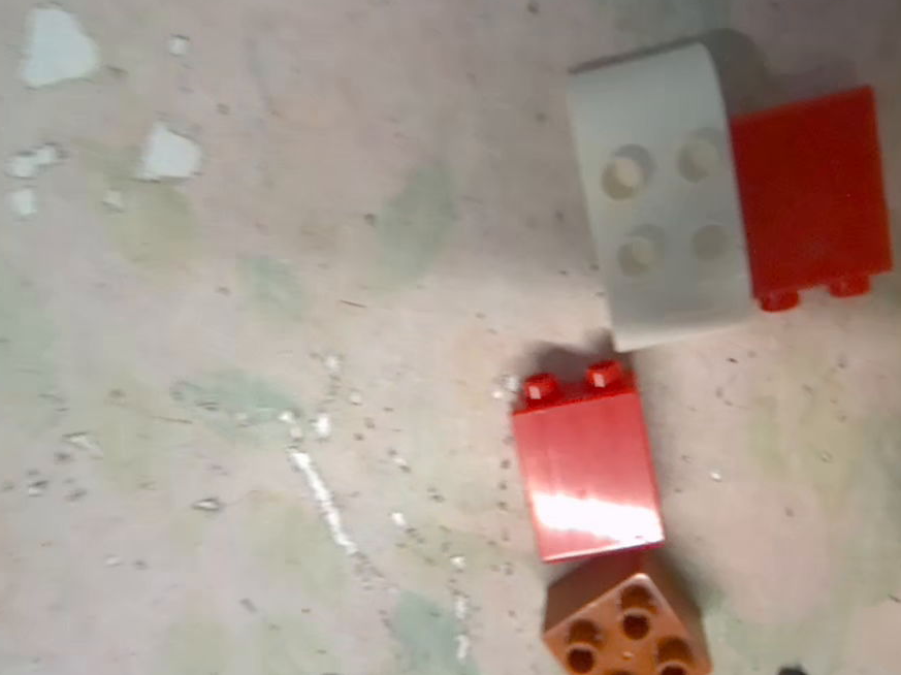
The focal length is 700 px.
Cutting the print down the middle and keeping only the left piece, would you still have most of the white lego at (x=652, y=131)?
no

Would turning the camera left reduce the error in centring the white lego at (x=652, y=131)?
no

